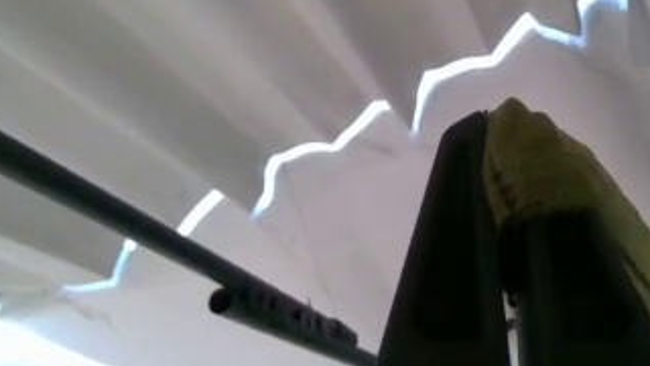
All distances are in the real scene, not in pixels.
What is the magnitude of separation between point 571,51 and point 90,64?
0.95m

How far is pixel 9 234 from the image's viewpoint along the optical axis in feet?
4.69

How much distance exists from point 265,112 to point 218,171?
16.3 cm

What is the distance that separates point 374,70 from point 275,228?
432 mm

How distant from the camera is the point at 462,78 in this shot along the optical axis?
57.56 inches

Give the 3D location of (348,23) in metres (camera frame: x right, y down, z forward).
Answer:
(0.046, -0.297, 1.222)

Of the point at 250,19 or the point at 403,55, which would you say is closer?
the point at 250,19

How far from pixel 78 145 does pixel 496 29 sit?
0.87m

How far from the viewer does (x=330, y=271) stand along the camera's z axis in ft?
4.69

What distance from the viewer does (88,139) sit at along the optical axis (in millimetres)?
1319

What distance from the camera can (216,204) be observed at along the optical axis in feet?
5.28

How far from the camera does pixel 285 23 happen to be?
1.21 m

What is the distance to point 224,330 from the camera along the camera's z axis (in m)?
1.46

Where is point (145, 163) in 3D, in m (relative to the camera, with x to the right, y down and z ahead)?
(-0.358, -0.042, 1.423)

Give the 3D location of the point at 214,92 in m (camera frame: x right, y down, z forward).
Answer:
(-0.210, -0.179, 1.340)

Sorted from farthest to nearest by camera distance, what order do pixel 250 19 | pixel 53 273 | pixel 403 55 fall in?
pixel 53 273 → pixel 403 55 → pixel 250 19

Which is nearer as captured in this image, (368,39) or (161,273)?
(368,39)

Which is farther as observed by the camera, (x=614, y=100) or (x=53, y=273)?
(x=53, y=273)

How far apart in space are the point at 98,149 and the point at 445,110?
70.7 cm

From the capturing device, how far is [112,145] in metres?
1.35

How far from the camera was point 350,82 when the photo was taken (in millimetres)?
1410

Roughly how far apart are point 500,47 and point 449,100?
16.6cm

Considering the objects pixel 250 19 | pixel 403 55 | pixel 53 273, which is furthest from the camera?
pixel 53 273
